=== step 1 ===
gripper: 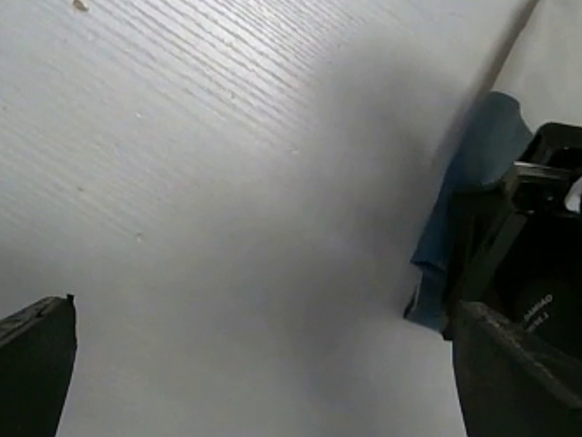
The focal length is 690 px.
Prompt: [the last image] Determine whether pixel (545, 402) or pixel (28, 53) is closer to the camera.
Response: pixel (545, 402)

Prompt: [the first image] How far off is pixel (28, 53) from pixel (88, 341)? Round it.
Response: around 13 cm

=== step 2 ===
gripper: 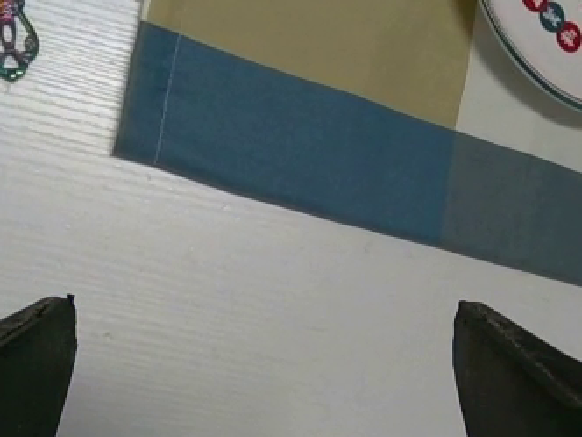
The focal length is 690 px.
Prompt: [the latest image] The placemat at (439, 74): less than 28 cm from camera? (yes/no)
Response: no

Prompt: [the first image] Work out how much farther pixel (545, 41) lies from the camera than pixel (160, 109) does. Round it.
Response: around 5 cm

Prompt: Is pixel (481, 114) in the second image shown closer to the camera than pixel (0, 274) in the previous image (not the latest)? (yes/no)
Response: no

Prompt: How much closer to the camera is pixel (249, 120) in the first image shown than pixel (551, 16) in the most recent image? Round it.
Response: 8 cm

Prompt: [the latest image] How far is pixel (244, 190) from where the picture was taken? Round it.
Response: around 35 cm

